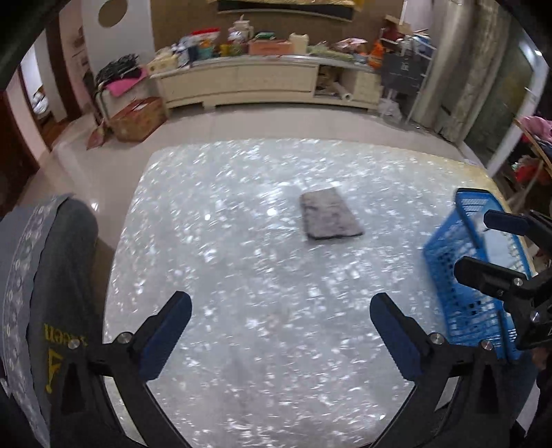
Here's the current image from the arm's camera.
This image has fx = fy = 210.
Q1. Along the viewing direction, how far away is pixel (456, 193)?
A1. About 20.8 cm.

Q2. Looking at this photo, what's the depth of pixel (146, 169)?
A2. About 37.0 cm.

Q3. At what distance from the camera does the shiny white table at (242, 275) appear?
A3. About 27.2 cm.

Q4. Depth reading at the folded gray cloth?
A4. About 32.2 cm.

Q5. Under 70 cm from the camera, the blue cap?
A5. Blue cap not visible.

